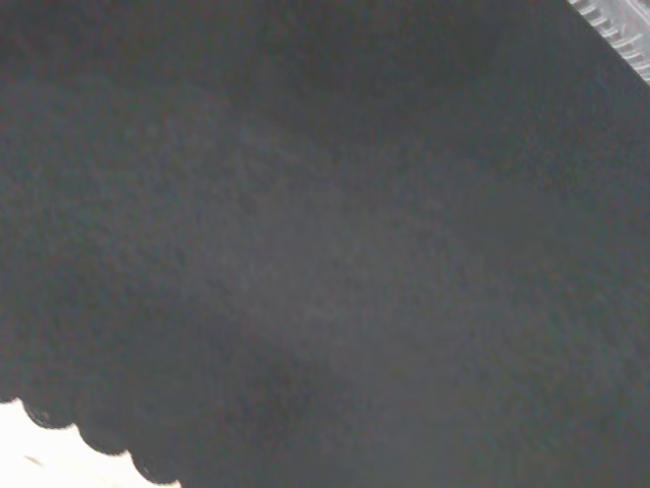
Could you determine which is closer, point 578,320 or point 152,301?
point 578,320

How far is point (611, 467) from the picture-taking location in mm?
314

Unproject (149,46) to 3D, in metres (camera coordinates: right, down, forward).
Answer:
(-0.088, -0.098, 0.308)

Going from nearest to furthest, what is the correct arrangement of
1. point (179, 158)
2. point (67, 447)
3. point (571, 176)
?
1. point (571, 176)
2. point (179, 158)
3. point (67, 447)

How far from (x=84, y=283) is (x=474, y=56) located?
23.3 centimetres

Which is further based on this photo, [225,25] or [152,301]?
[152,301]

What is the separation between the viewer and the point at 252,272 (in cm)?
32.5

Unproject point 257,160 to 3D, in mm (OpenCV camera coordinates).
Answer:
(-35, -43, 312)

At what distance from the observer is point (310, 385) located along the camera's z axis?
0.332m

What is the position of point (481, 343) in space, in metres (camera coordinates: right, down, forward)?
(0.077, 0.049, 0.313)

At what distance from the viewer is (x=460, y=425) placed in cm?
32.2

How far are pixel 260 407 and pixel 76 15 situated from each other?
0.729 ft

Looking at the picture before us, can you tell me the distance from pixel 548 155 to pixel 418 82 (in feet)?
0.226

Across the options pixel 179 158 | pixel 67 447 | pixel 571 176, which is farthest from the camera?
pixel 67 447

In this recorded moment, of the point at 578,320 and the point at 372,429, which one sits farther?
the point at 372,429

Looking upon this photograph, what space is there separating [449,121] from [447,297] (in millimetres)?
87

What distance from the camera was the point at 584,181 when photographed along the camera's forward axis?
0.950 feet

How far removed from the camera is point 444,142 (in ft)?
0.971

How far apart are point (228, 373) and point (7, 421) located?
0.462ft

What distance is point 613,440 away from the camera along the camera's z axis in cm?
31.1

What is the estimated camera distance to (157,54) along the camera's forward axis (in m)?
0.308

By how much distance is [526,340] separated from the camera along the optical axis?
0.309m

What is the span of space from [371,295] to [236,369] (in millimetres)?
86
